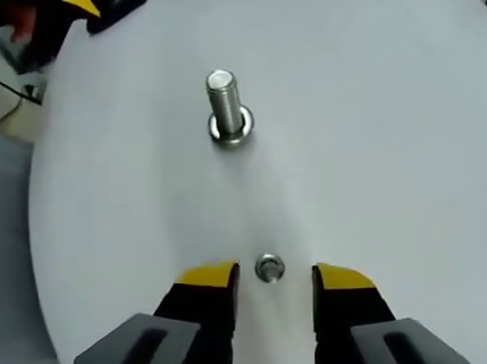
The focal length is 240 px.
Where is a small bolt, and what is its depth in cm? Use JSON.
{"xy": [268, 269], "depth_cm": 15.6}
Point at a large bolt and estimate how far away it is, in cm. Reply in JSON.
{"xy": [225, 109], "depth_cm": 15.1}
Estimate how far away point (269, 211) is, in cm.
17.5
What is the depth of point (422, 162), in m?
0.191
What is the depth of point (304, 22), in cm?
26.1
